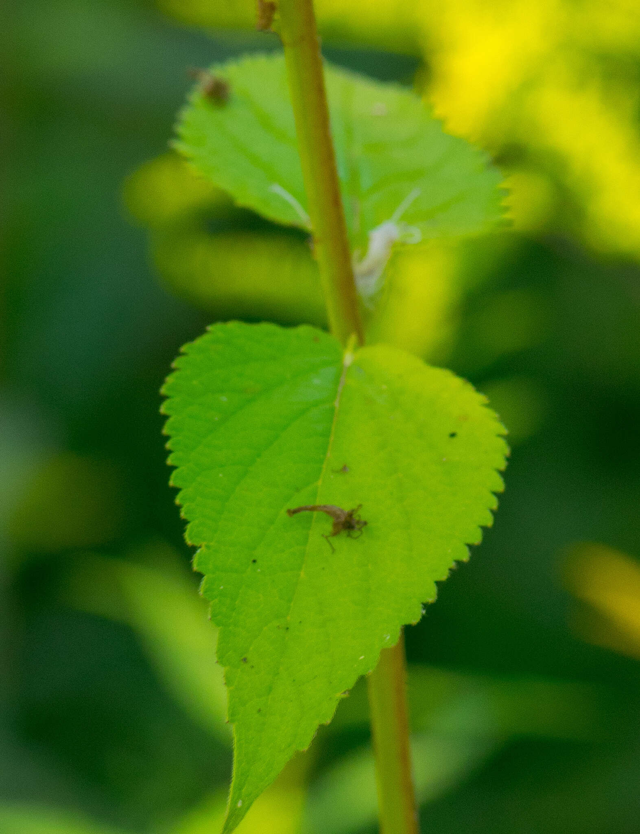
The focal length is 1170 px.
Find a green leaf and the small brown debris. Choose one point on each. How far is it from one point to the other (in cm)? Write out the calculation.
Green leaf: at (363, 154), depth ≈ 20.4 cm
Small brown debris: at (338, 519), depth ≈ 14.8 cm
Gap across the image ≈ 5.9 cm
Depth gap = 20.4 - 14.8 = 5.6 cm
Straight-line distance = √(gap across the image² + depth gap²) = √(5.9² + 5.6²) = 8.1 cm
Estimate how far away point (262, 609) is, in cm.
14.2
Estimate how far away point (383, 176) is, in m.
0.20
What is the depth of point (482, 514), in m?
0.15
